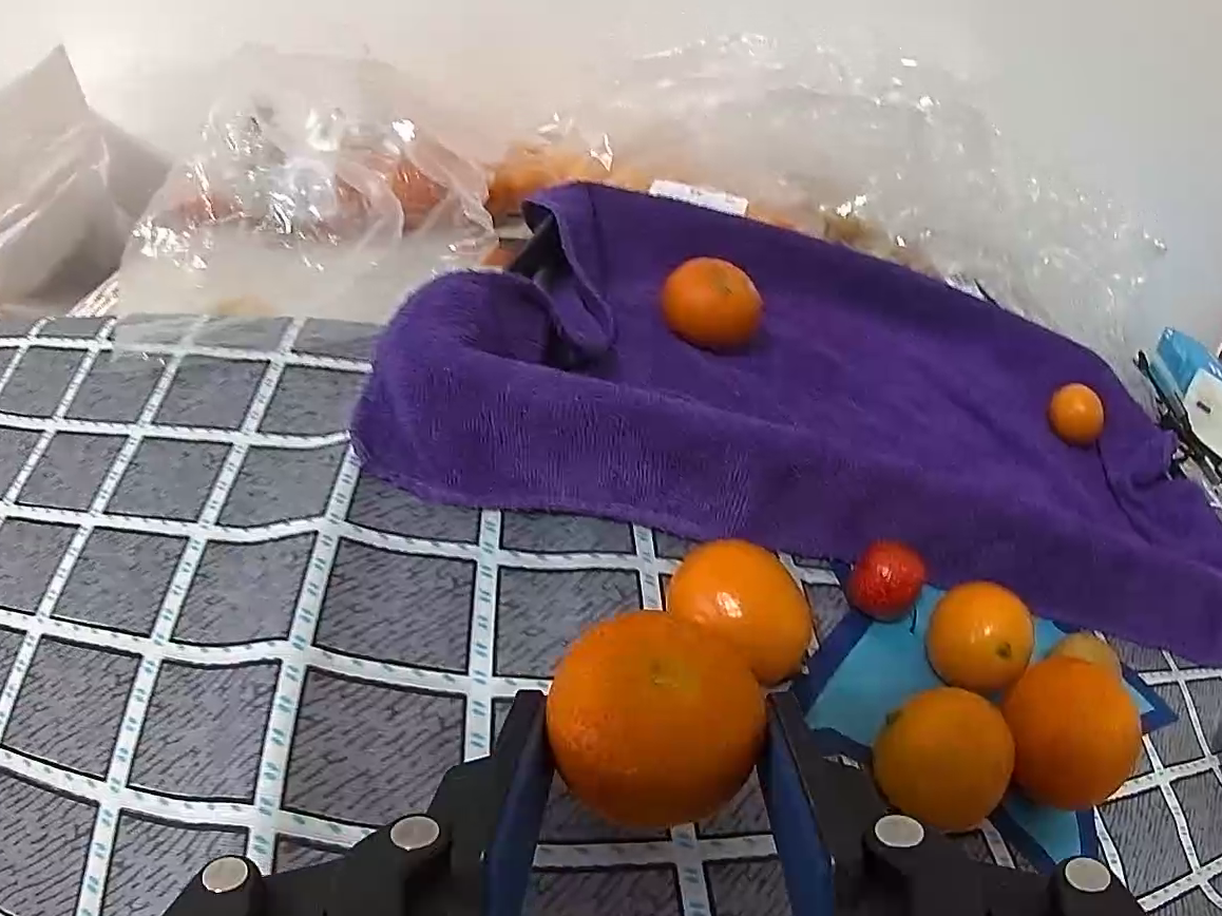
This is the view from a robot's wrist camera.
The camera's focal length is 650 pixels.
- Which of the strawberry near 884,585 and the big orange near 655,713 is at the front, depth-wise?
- the big orange
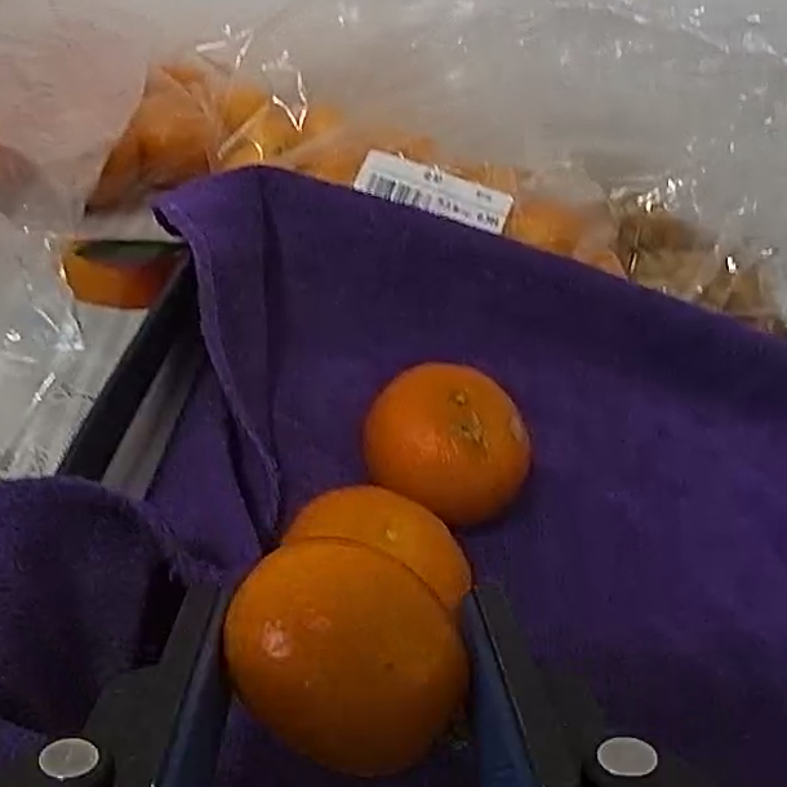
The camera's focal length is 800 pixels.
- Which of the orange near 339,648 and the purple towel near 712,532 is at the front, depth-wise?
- the orange
